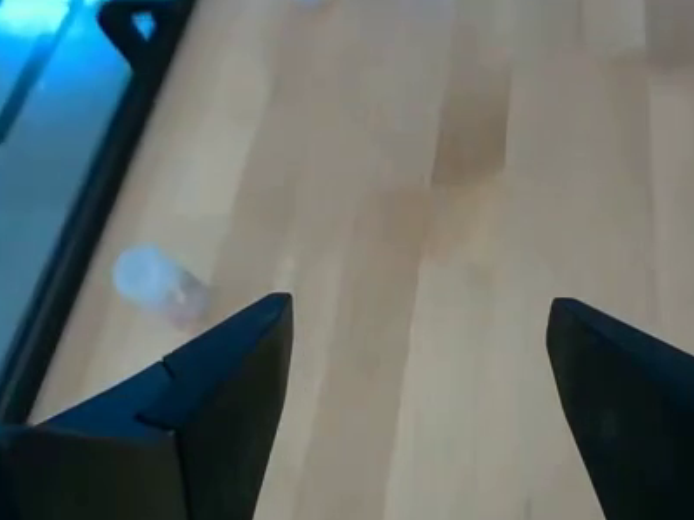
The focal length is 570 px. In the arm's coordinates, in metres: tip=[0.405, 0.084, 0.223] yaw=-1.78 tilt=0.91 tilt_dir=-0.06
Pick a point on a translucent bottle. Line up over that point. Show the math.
Translucent bottle: pixel (152, 280)
Going straight down, the gripper lands at: (472, 480)
Offset right in the picture: about -0.174 m
Offset up in the picture: about 0.103 m
Picture right, in the arm's axes = (cos(yaw), sin(yaw)) = (cos(-1.78), sin(-1.78)) = (-0.208, -0.978)
Picture up, in the arm's axes = (-sin(yaw), cos(yaw)) = (0.978, -0.208)
Move = offset right * picture right + offset up * picture up = -0.174 * (-0.208, -0.978) + 0.103 * (0.978, -0.208) = (0.137, 0.149) m
Target = tip + move = (0.405, 0.084) + (0.137, 0.149) = (0.542, 0.233) m
Distance to move = sqrt(0.137^2 + 0.149^2) = 0.202 m
Lined up before moving (within 0.02 m)? 0.202 >= 0.02, so no
